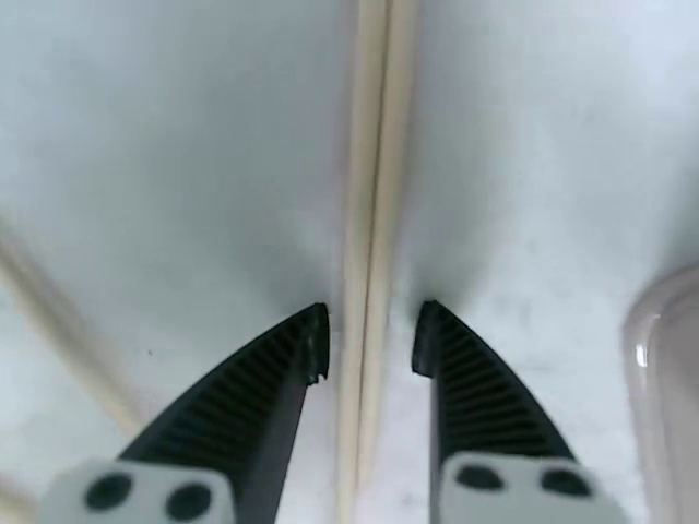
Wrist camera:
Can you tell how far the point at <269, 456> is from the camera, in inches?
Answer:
around 3.6 in
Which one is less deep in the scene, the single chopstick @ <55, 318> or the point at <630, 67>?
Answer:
the point at <630, 67>
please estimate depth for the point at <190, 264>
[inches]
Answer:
around 4.7 in
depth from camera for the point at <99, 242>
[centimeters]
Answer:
around 11.6 cm
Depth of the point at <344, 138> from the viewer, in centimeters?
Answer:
around 10.3 cm
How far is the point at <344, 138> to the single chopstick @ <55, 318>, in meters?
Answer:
around 0.088 m
